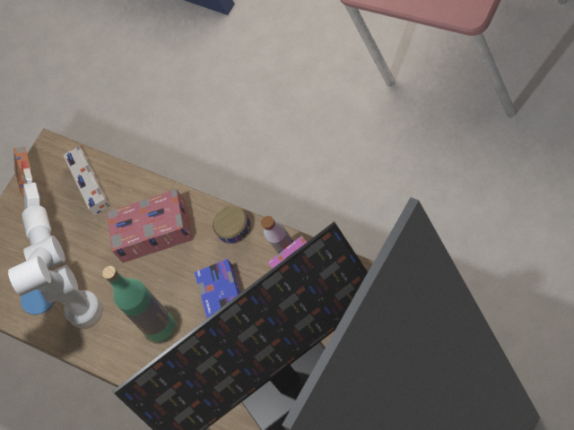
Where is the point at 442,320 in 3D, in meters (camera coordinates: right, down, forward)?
(0.334, 0.226, 4.025)

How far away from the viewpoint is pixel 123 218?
4421 mm

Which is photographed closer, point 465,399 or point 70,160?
point 465,399

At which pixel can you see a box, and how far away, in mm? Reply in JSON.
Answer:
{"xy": [86, 180], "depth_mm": 4538}

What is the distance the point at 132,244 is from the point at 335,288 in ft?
2.109

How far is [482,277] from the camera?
498.2cm

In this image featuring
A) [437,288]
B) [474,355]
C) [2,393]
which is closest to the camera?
[437,288]

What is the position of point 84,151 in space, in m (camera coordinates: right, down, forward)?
(-0.499, -0.156, 4.629)

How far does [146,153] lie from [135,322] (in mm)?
1351

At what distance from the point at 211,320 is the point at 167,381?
171 mm

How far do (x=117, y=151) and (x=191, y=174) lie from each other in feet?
0.862

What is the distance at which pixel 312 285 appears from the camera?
152.98 inches

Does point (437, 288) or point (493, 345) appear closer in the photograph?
point (437, 288)

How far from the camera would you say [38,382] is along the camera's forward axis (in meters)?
5.271

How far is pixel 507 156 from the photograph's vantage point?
512.4 cm

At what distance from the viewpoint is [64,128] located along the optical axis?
18.534ft

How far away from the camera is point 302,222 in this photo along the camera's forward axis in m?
5.234

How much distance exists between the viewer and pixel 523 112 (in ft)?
16.963
